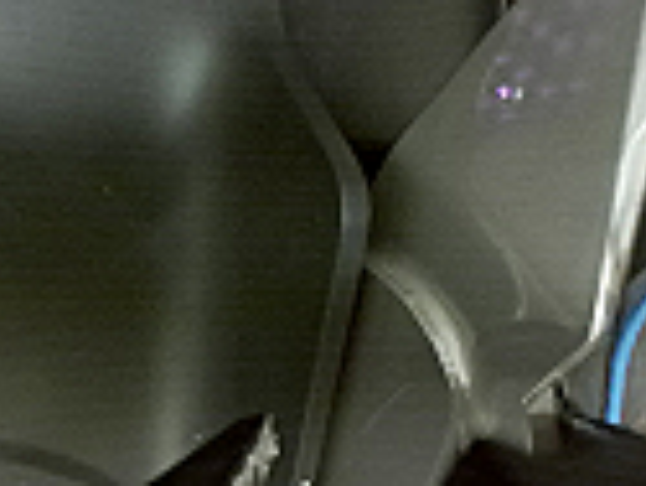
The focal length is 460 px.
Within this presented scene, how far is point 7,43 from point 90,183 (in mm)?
35

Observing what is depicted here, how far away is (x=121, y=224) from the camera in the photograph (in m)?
0.129

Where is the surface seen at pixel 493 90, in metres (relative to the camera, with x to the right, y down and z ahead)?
(0.045, -0.040, 0.123)

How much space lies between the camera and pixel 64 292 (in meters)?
0.125

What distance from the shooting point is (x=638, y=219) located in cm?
10.7

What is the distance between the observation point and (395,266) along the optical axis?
0.452 ft

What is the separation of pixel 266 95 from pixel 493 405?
0.347 ft

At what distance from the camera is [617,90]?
0.353ft

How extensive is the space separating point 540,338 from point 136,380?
0.375 ft

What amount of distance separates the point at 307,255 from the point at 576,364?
0.243 feet

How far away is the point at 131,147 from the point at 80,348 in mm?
60

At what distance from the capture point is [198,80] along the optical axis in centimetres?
13.4

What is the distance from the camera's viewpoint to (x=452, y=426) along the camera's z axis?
0.127 metres

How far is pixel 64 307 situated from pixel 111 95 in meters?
0.058

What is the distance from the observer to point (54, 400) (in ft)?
0.427

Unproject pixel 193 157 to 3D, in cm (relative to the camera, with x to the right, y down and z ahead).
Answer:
(-3.7, -2.5, 13.5)

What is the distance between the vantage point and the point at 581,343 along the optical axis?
10.9cm

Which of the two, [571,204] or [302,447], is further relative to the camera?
[302,447]

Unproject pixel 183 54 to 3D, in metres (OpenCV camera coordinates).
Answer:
(-0.039, -0.053, 0.131)

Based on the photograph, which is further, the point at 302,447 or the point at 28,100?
the point at 302,447
